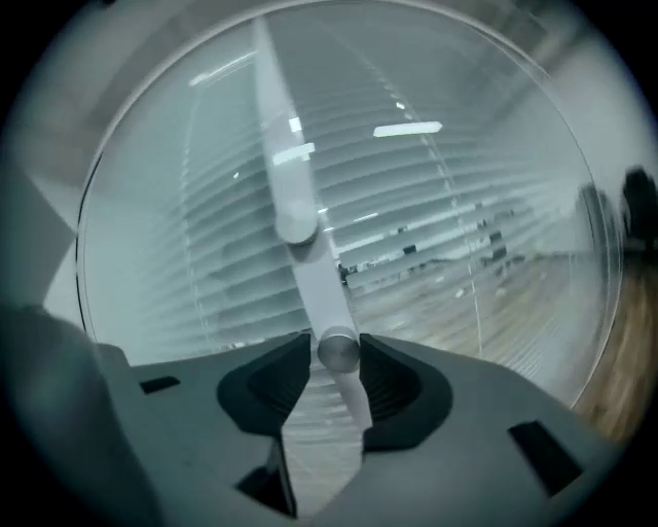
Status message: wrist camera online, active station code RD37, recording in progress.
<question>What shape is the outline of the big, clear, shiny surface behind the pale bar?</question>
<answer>Its outline is round, like a circle.</answer>
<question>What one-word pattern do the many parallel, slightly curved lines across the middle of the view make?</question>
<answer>Stripes</answer>
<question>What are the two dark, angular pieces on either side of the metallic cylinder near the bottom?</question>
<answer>They are the fingers of the gripper.</answer>
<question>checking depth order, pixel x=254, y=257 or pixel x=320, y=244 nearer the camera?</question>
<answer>Pixel x=320, y=244.</answer>
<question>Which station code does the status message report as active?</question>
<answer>The active station code is RD37.</answer>
